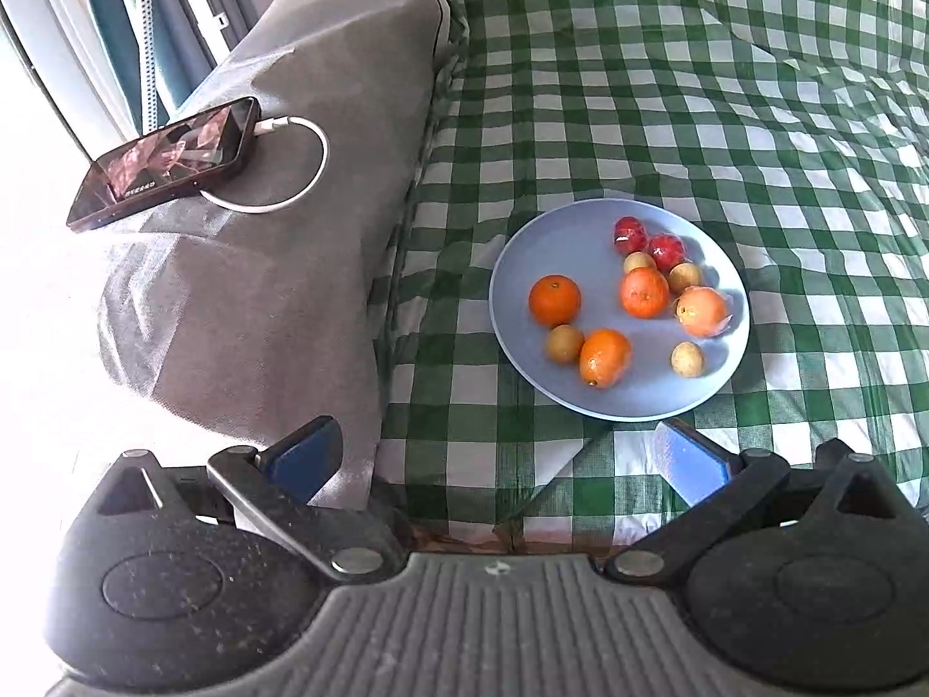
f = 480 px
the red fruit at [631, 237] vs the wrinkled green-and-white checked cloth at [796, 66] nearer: red fruit
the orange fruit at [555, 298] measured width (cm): 4
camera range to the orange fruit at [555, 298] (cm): 33
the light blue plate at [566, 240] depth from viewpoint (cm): 38
